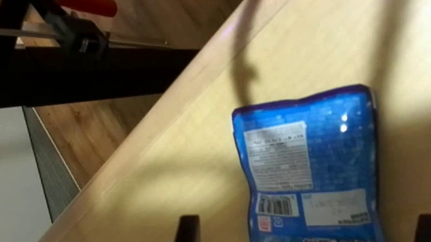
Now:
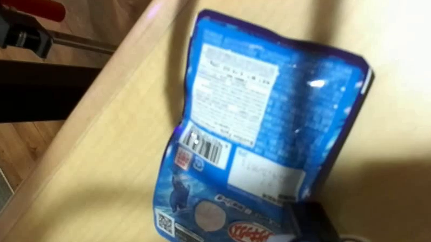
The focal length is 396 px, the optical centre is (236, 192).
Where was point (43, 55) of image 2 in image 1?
[102, 56]
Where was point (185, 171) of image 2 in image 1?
moved
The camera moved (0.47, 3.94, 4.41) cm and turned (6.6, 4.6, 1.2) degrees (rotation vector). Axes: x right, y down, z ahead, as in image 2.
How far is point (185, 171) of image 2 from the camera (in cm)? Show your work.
In image 1: it moved, so can't triangulate
Depth ≈ 19.8 cm
